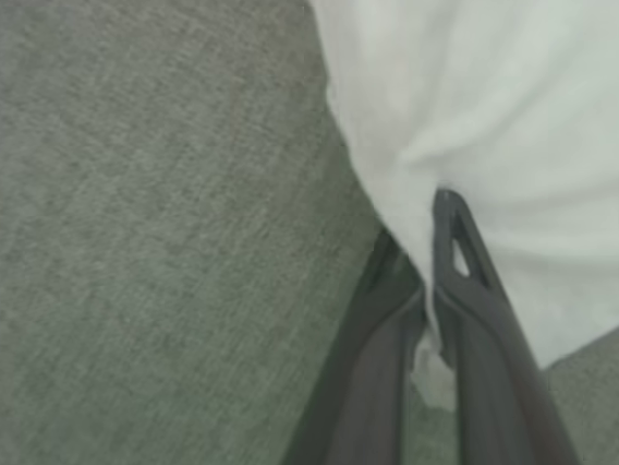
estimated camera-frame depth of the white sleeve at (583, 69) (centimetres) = 8.7
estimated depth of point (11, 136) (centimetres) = 10.1
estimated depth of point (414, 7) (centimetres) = 8.7
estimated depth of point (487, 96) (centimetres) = 8.9
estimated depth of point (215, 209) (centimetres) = 9.9
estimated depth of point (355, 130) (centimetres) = 9.2
